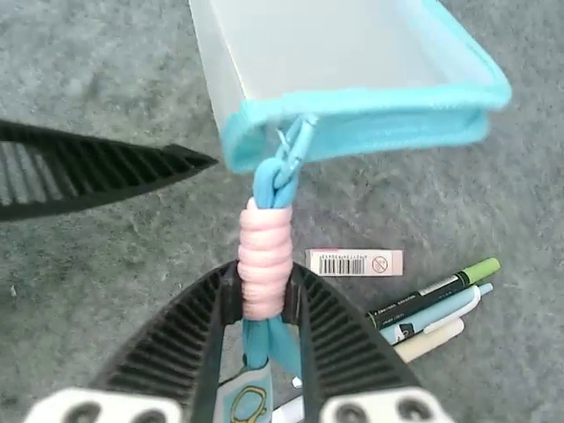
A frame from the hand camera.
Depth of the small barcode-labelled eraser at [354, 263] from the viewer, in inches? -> Depth: 10 inches.
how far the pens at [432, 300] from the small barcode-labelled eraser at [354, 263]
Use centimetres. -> 6 centimetres
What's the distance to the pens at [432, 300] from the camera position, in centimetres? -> Roughly 25 centimetres from the viewpoint.
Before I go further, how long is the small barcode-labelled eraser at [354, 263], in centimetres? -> around 6 centimetres
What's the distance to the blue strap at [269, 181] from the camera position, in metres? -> About 0.12 metres from the camera.
